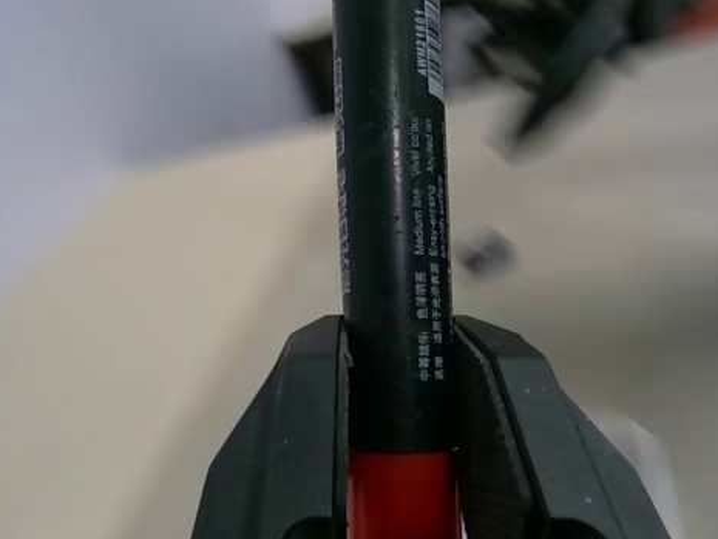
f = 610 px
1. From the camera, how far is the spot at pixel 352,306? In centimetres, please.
Roughly 9.2 centimetres
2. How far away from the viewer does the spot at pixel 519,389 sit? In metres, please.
Roughly 0.071 metres
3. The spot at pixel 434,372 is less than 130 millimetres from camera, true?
Yes
